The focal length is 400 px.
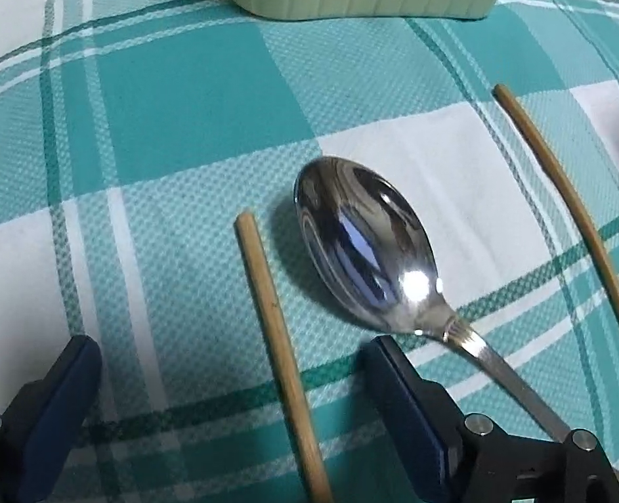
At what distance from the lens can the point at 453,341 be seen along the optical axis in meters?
0.13

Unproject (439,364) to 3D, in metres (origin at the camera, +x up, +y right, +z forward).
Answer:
(-0.036, 0.043, 0.124)

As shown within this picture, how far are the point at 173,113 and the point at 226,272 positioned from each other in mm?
65

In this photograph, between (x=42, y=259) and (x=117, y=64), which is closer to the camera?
(x=42, y=259)

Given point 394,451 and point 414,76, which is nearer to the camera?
point 394,451

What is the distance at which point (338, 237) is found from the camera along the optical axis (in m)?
0.11

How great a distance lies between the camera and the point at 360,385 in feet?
0.39

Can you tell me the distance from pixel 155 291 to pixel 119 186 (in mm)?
39

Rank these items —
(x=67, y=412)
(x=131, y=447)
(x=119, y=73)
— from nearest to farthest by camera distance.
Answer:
(x=67, y=412), (x=131, y=447), (x=119, y=73)

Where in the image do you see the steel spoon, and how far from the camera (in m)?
[365,253], 0.110 m

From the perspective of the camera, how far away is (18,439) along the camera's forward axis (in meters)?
0.06

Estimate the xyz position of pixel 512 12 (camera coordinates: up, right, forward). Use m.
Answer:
(0.148, 0.140, 0.205)

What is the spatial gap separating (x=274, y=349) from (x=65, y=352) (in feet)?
0.20

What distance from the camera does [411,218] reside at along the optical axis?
0.12m

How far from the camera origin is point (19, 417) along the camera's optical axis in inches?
2.54

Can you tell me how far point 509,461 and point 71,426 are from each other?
0.331 feet

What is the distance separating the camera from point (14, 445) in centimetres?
5.8

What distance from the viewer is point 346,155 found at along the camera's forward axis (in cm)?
14.4
